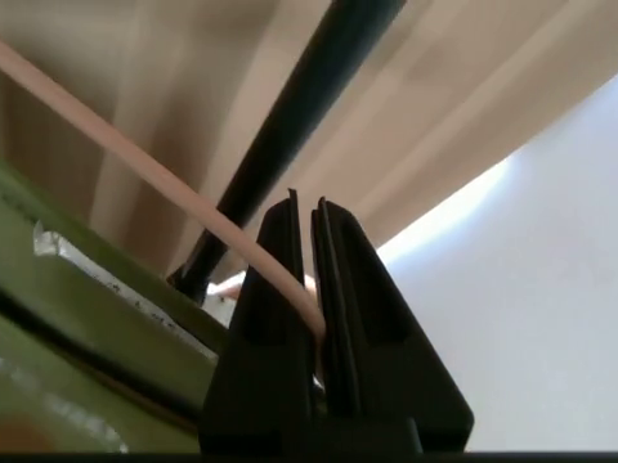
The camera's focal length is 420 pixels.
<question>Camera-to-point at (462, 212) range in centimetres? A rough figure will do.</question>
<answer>92</answer>
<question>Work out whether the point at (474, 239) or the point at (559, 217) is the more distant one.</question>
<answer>point at (474, 239)</answer>
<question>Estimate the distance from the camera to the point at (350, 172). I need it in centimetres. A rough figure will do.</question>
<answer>81</answer>
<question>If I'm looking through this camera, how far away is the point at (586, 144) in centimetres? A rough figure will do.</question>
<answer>74</answer>
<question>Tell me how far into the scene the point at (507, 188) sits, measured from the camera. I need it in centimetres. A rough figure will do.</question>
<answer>84</answer>
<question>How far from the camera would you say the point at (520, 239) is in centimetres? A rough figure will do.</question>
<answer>84</answer>
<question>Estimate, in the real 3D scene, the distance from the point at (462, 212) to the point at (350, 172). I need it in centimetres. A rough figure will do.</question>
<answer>28</answer>
